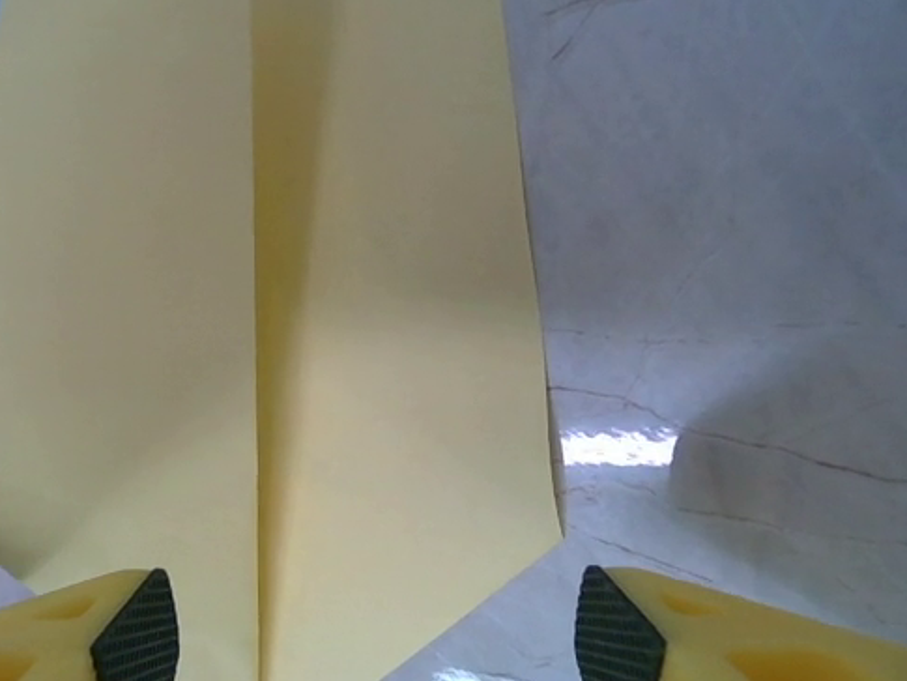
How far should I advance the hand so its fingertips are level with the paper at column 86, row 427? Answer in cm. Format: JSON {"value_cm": 5.3}
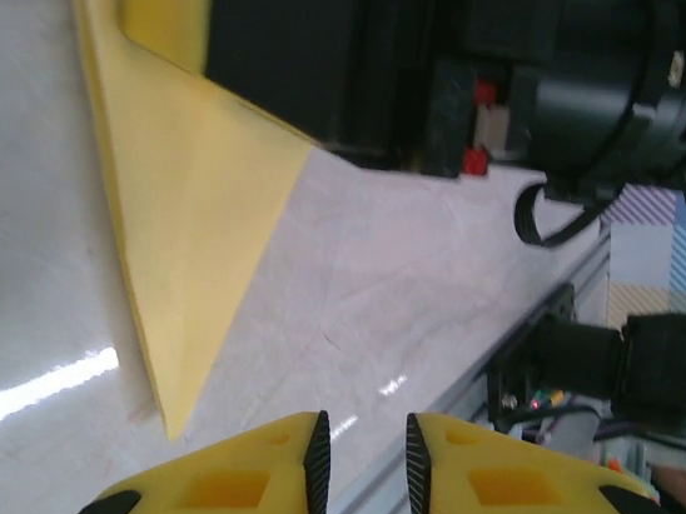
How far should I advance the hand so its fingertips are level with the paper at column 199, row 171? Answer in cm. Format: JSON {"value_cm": 8.1}
